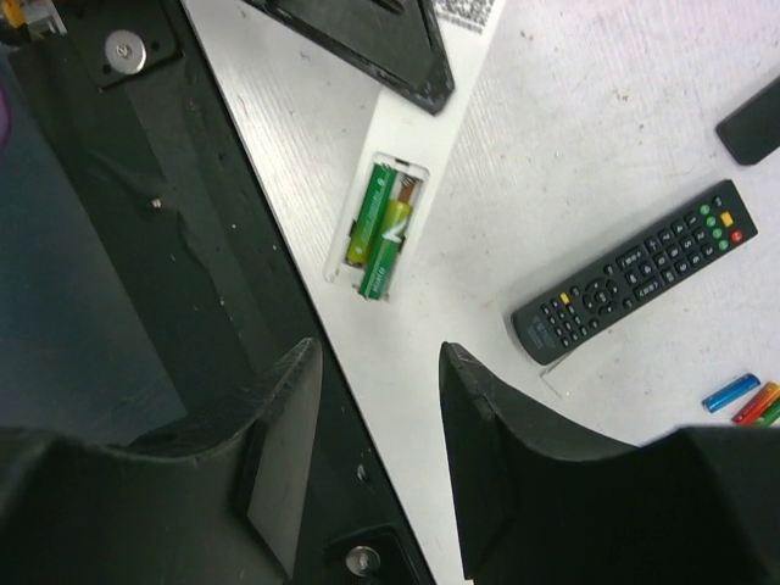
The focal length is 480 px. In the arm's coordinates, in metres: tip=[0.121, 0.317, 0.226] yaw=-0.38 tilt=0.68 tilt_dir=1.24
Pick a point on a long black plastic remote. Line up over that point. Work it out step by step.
Long black plastic remote: pixel (711, 226)
Going straight down, the gripper lands at: (385, 307)
Error right in the picture ≈ 0.224 m
Error up in the picture ≈ 0.030 m
Picture right, in the arm's axes = (cos(yaw), sin(yaw)) = (cos(-0.38), sin(-0.38)) = (0.929, -0.371)
Picture up, in the arm's axes = (-sin(yaw), cos(yaw)) = (0.371, 0.929)
Move = error right × picture right + error up × picture up = 0.224 × (0.929, -0.371) + 0.030 × (0.371, 0.929) = (0.219, -0.055) m
Target = tip + move = (0.121, 0.317) + (0.219, -0.055) = (0.340, 0.262) m
Distance to move = √(0.219² + (-0.055)²) = 0.226 m
Lined up before moving (within 0.02 m)? 0.226 ≥ 0.02, so no
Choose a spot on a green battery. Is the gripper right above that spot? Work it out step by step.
Green battery: pixel (383, 177)
Going straight down, the gripper lands at: (385, 307)
Error right in the picture ≈ -0.001 m
Error up in the picture ≈ 0.054 m
Picture right, in the arm's axes = (cos(yaw), sin(yaw)) = (cos(-0.38), sin(-0.38)) = (0.929, -0.371)
Picture up, in the arm's axes = (-sin(yaw), cos(yaw)) = (0.371, 0.929)
Move = error right × picture right + error up × picture up = -0.001 × (0.929, -0.371) + 0.054 × (0.371, 0.929) = (0.019, 0.051) m
Target = tip + move = (0.121, 0.317) + (0.019, 0.051) = (0.140, 0.368) m
Distance to move = √(0.019² + 0.051²) = 0.054 m
Lined up (within 0.02 m)? 0.054 ≥ 0.02, so no
